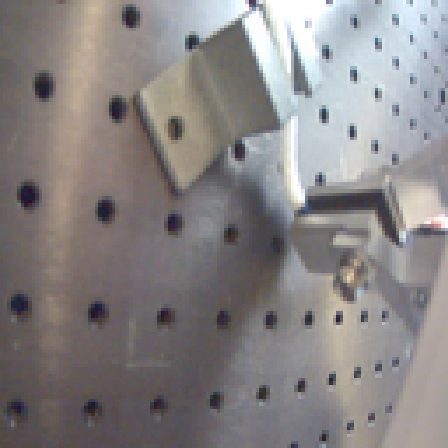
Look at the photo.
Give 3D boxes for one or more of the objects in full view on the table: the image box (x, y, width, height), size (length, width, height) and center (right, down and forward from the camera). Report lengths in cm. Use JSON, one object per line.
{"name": "metal angle bracket", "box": [136, 10, 158, 182], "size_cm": [3.8, 2.9, 2.8], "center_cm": [-0.3, -2.9, 11.7]}

